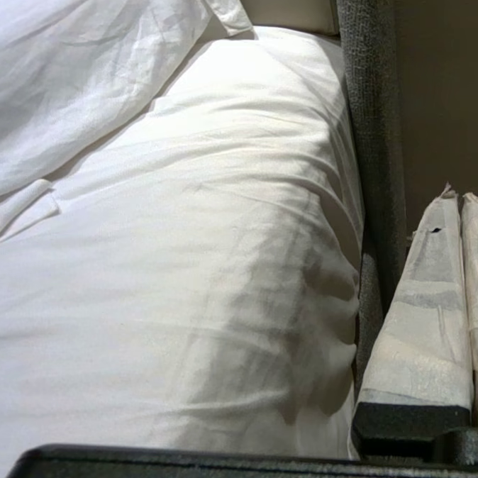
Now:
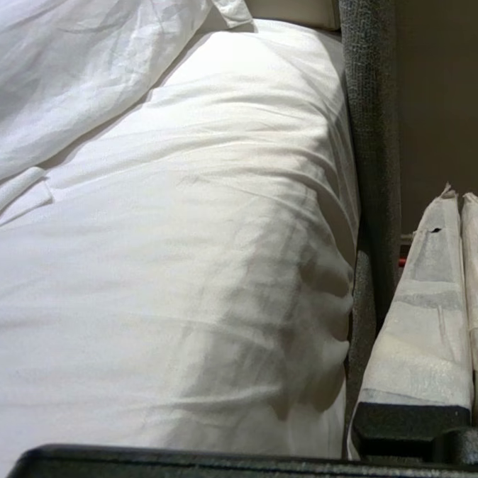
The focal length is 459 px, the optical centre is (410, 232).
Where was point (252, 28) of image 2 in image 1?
[253, 35]
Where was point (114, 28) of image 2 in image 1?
[116, 40]
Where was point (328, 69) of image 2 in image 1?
[329, 74]
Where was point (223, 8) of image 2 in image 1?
[223, 16]
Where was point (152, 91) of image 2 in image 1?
[154, 101]
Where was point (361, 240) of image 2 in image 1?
[366, 243]
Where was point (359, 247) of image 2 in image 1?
[364, 250]
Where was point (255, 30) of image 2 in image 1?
[255, 37]
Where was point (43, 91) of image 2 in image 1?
[48, 104]
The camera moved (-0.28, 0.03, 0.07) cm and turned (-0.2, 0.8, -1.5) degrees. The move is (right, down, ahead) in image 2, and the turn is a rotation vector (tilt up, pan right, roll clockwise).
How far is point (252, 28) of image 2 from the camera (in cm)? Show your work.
Same point in image 1: (253, 35)
Lens distortion: small
Corrected for the turn = (253, 35) rotated by (0.2, -0.8, 1.5) degrees = (251, 28)
Disparity in x = 251 − 252 = -1 px, too small to triangulate
Depth by eye ≈ 52.4 cm
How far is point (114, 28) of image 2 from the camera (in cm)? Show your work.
Same point in image 1: (116, 40)
Lens distortion: small
Corrected for the turn = (116, 40) rotated by (0.2, -0.8, 1.5) degrees = (112, 29)
Disparity in x = 112 − 114 = -2 px, too small to triangulate
Depth by eye ≈ 40.0 cm
